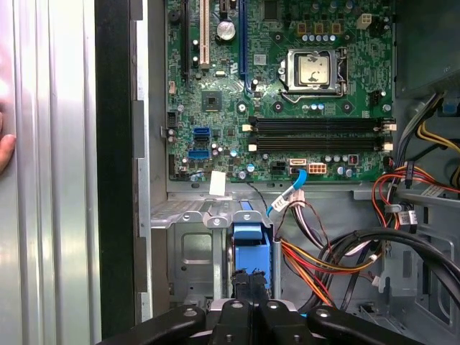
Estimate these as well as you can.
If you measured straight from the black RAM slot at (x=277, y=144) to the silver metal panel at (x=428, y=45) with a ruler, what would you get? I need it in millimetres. 167 mm
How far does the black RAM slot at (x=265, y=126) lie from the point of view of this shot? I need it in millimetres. 302 mm
